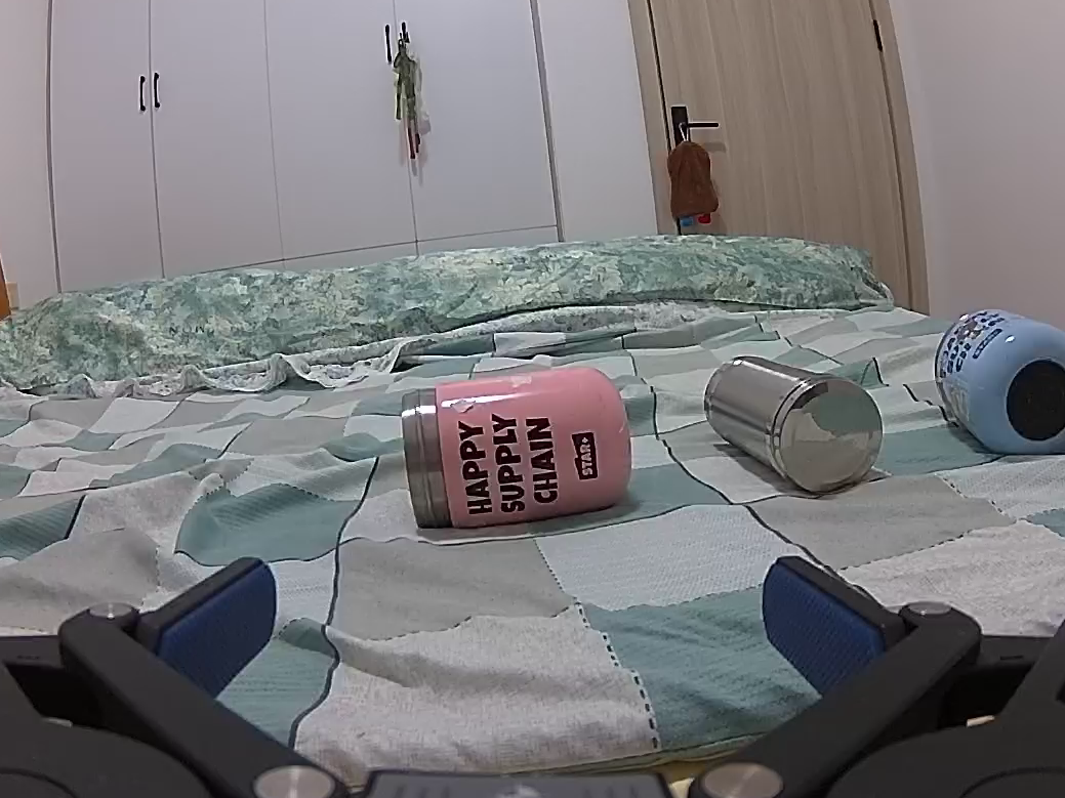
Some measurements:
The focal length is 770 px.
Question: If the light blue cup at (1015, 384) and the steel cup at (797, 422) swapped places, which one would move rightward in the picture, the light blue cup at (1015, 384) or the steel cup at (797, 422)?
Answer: The steel cup

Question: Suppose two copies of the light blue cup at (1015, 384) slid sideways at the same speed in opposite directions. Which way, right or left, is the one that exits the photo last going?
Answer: Left

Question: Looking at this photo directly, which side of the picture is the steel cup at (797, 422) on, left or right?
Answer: Right

